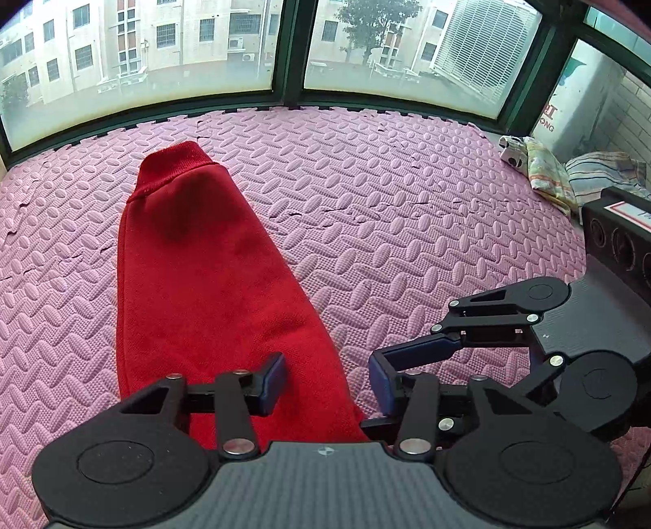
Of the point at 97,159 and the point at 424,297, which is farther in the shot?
the point at 97,159

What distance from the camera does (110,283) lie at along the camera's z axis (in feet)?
0.719

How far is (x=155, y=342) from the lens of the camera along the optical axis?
0.572 ft

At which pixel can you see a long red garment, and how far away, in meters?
[195, 277], 0.204 meters

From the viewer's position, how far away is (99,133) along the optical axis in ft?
1.165

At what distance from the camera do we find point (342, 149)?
394 millimetres

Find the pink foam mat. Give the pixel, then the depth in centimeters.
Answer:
(407, 212), 33.6 centimeters

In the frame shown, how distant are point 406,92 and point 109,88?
1.965 ft

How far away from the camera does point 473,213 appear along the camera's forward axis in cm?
36.5

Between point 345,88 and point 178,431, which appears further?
point 345,88

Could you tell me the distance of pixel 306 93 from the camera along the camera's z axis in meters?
0.491

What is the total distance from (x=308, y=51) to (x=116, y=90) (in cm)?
34.9

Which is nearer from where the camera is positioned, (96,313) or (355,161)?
(96,313)

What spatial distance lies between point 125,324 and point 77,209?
0.213 m

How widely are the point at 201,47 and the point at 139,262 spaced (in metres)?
0.418

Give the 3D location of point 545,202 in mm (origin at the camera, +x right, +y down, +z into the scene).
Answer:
(417, -162, 451)

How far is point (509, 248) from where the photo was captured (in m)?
0.338

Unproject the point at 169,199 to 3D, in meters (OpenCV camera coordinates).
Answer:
(-0.130, -0.072, 0.217)

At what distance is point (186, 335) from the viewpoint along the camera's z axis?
0.603ft
